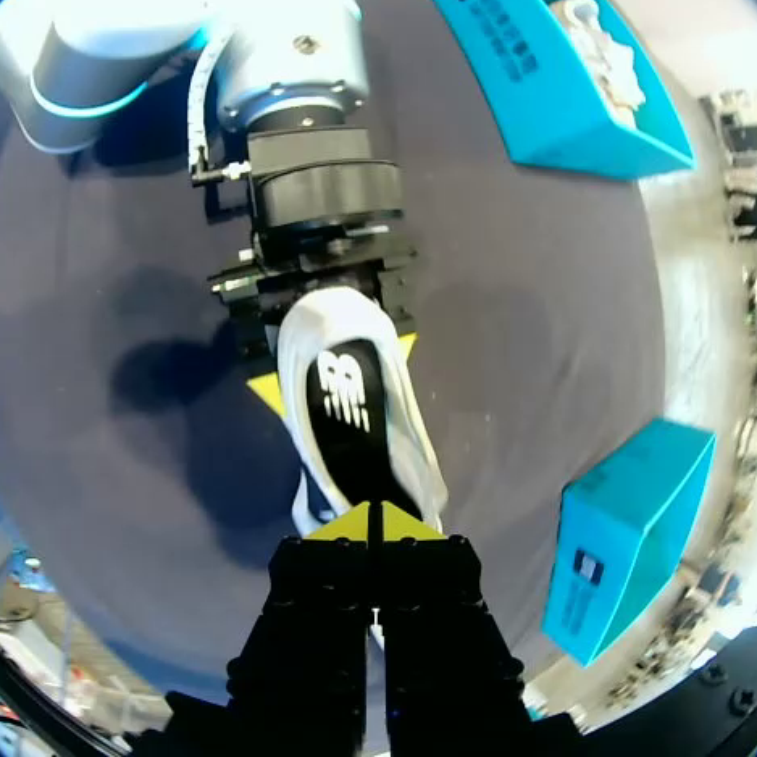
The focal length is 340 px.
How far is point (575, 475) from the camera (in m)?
0.400
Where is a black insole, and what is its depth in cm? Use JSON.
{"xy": [346, 381], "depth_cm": 23.4}
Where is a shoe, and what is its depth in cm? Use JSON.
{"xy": [352, 418], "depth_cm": 24.0}
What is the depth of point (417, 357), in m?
0.293
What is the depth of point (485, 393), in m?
0.322
